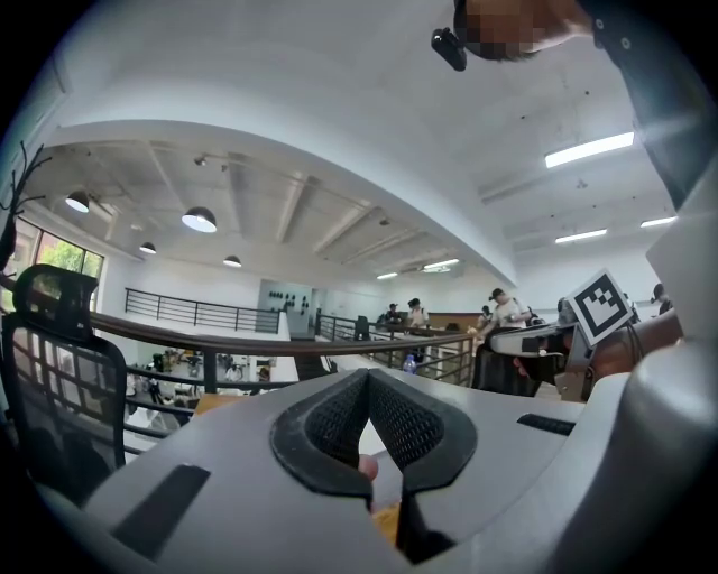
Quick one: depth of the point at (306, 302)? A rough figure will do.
about 6.2 meters
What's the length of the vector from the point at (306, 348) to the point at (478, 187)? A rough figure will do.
about 3.8 meters
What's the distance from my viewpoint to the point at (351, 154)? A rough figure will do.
about 1.1 meters
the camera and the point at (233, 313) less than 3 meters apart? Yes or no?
no
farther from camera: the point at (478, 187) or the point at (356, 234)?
the point at (356, 234)
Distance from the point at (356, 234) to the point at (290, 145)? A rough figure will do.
about 4.3 meters
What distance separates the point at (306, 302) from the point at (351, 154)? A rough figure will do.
about 5.7 meters
